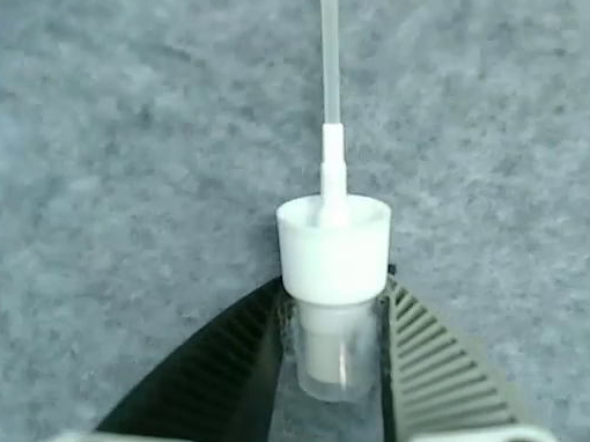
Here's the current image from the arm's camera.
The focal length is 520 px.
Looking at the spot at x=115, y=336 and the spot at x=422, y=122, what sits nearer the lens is the spot at x=422, y=122.
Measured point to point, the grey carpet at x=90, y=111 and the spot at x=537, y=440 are 10.4 cm apart.
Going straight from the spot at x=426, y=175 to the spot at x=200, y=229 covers 5.2 cm.
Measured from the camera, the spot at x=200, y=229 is 12.1 cm away.
